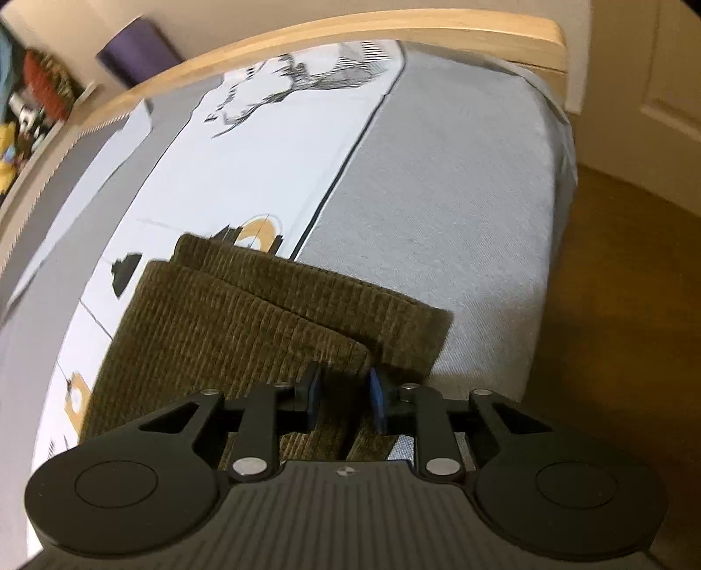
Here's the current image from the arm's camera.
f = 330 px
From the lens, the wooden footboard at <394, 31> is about 0.28 meters away.
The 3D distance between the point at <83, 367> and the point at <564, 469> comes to 0.41 meters.
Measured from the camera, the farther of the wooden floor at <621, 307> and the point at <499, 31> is the wooden floor at <621, 307>.
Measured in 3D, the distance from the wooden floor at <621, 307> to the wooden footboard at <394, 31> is 0.57 meters.
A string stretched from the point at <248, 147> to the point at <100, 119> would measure 0.88 meters.
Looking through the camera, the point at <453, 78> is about 0.26 meters away.
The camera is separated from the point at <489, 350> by 0.16 meters.
